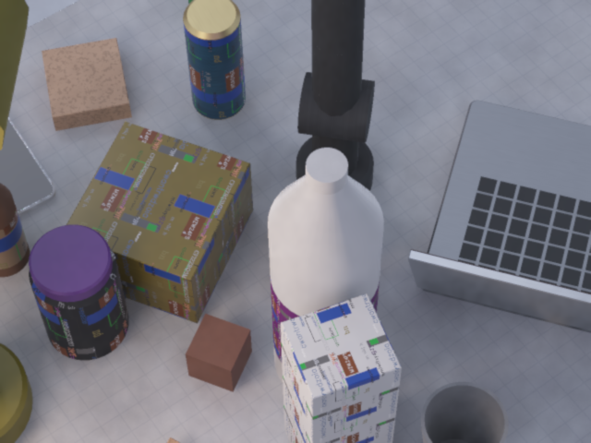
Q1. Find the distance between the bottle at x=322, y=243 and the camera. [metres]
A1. 1.07 meters

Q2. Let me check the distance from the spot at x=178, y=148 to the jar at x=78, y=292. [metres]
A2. 0.19 meters

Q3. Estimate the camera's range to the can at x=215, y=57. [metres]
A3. 1.35 meters

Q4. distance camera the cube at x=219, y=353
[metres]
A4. 1.26 meters

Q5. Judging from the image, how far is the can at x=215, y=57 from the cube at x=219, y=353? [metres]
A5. 0.28 meters

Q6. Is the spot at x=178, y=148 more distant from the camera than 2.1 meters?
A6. Nope

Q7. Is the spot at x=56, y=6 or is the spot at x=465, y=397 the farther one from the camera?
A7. The spot at x=56, y=6

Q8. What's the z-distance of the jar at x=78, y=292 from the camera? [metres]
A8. 1.20 meters

